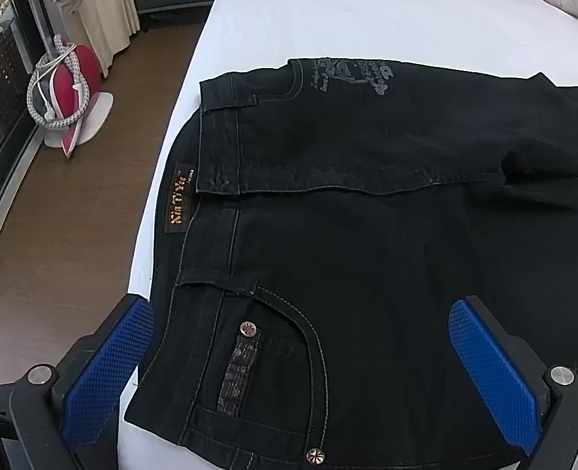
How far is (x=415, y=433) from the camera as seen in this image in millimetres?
198

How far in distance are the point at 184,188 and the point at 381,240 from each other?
6.91 inches

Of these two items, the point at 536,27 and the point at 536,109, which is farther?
the point at 536,27

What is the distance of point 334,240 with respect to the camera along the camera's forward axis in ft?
0.916

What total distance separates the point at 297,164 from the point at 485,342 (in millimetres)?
260

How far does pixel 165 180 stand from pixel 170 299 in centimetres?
11.9

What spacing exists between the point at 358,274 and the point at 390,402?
98 mm

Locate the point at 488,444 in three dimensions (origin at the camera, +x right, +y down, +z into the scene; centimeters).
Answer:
(13.1, 14.5, 18.4)

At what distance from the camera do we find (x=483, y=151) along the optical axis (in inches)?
12.72

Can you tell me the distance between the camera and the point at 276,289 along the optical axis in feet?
0.832

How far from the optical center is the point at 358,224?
0.945ft

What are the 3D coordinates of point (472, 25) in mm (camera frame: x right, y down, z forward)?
(365, -406, 551)

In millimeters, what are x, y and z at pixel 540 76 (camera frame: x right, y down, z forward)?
(423, -257, 448)

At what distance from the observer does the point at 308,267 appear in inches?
10.44

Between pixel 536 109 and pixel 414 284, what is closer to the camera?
pixel 414 284

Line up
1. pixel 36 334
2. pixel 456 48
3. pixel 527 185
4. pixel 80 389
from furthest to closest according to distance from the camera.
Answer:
pixel 36 334 > pixel 456 48 > pixel 527 185 > pixel 80 389

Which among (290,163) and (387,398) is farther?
(290,163)

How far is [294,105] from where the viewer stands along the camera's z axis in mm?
367

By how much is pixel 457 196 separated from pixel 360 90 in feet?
0.575

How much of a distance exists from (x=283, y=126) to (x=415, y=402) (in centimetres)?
27.6

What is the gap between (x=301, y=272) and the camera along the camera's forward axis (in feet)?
0.860

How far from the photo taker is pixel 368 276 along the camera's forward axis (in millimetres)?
261

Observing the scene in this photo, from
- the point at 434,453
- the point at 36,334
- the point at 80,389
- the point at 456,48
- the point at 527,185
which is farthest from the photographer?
the point at 36,334
